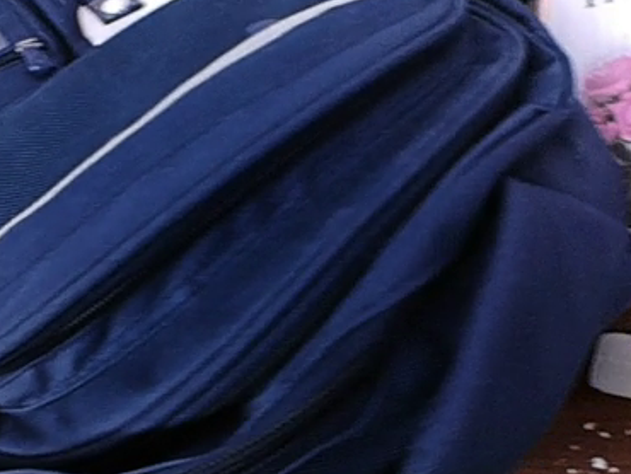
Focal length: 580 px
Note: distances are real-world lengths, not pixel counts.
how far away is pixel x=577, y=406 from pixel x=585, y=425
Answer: 9 millimeters.
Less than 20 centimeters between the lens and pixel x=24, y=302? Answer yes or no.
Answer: Yes.
